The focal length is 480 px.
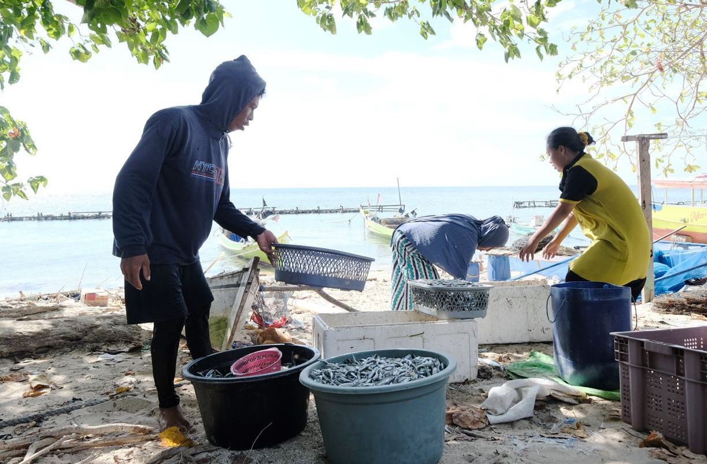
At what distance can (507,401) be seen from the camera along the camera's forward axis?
9.68ft

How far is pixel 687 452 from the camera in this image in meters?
2.36

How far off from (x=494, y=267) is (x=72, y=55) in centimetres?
808

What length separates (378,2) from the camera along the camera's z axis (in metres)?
5.09

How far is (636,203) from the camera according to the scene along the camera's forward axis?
12.5ft

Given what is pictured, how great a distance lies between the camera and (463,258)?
4.15 m

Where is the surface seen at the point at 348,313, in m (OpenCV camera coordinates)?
(-0.04, 0.69, 4.07)

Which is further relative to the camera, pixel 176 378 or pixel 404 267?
pixel 404 267

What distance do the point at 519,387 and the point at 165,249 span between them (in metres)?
2.38

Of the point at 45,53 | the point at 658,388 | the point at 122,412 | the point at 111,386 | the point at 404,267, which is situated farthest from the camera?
the point at 45,53

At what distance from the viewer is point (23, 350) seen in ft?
14.7

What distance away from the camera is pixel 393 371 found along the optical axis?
2332mm

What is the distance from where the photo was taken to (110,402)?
3.26 meters

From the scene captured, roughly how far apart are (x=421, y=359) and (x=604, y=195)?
7.57ft

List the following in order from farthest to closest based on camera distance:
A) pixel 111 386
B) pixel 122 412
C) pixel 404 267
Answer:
1. pixel 404 267
2. pixel 111 386
3. pixel 122 412

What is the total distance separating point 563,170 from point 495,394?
6.67 feet

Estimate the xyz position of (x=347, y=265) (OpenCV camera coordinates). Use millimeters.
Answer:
(-46, 268, 3822)

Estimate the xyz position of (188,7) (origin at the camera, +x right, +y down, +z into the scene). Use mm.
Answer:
(-1097, -1492, 3174)

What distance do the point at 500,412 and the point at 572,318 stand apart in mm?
973

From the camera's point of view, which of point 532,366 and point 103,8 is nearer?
point 103,8

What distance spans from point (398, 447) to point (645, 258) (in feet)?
9.53

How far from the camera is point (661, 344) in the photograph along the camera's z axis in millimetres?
2504
